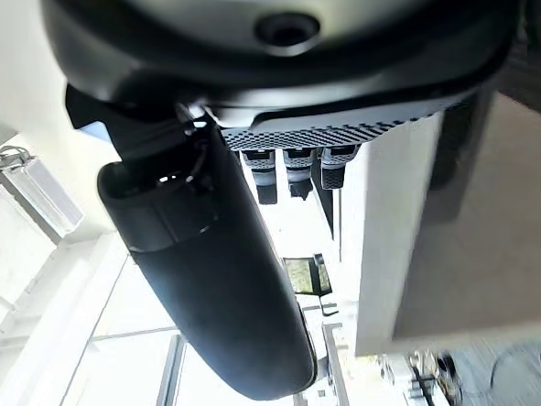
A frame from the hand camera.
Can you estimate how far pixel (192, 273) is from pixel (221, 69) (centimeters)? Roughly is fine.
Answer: 4 centimeters
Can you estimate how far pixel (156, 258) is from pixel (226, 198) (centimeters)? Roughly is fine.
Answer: 2 centimeters
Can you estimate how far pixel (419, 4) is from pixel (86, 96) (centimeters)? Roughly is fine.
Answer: 6 centimeters
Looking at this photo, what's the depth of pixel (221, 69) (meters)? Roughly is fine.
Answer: 0.05 meters
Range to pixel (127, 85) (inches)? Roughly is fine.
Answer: 2 inches
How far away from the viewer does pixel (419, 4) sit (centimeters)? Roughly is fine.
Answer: 4 centimeters
